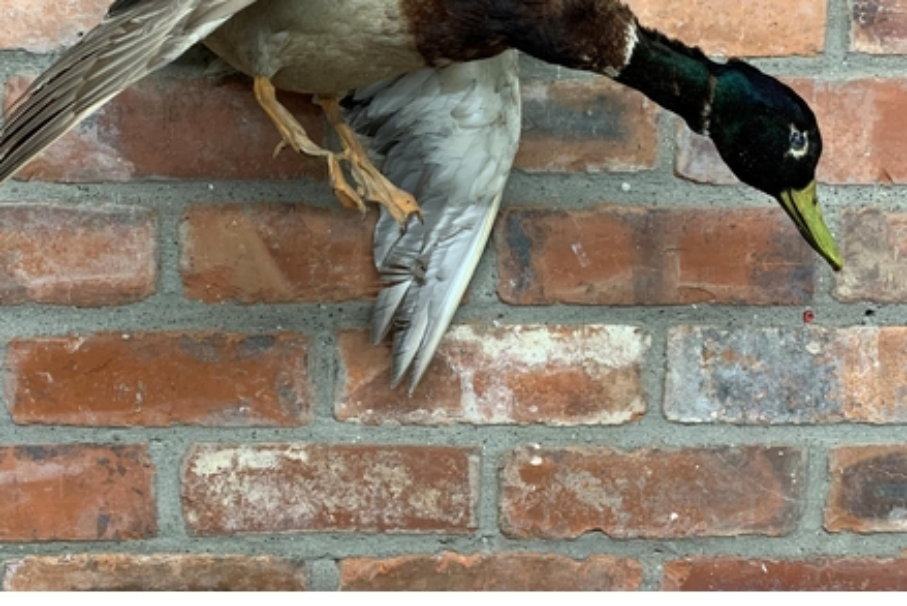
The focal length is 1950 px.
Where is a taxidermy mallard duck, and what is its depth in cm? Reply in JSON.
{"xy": [399, 58], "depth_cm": 112.8}
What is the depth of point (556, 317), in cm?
127.7
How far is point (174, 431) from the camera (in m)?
1.283
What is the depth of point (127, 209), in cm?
124.9
